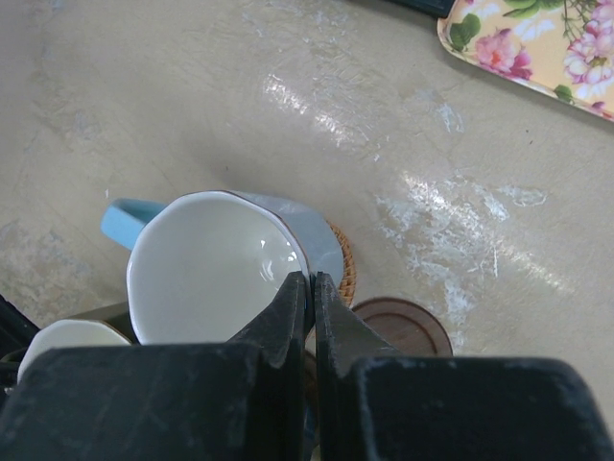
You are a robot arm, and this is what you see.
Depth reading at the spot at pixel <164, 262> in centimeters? 15.9 centimeters.
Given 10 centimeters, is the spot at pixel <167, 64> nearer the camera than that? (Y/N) N.
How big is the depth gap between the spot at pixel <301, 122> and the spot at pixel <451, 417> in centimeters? 25.9 centimeters.
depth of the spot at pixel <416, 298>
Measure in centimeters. 27.9 centimeters.
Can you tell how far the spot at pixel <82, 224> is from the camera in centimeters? 32.9 centimeters.
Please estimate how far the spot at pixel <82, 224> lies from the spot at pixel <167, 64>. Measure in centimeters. 15.6 centimeters.
